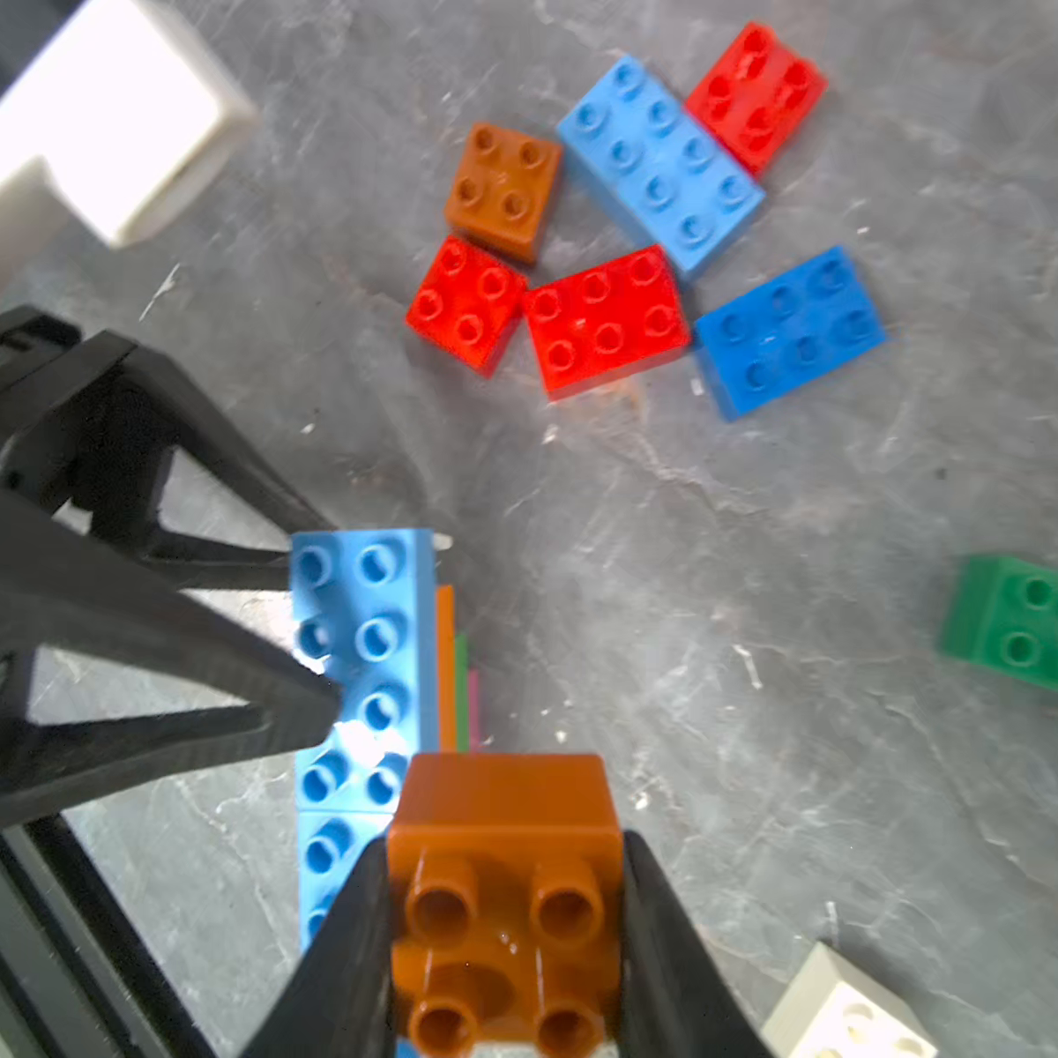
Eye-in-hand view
[INFO] closer to viewer the red square brick seen at column 466, row 302 vs the long light-blue plastic brick seen at column 369, row 642: the long light-blue plastic brick
[INFO] true length of the red six-stud brick seen at column 607, row 320: 1.9 inches
[INFO] point-to-point distance the red six-stud brick seen at column 607, row 320–the long light-blue plastic brick seen at column 369, row 642: 4.8 inches
[INFO] the red six-stud brick seen at column 607, row 320 depth: 7.6 inches
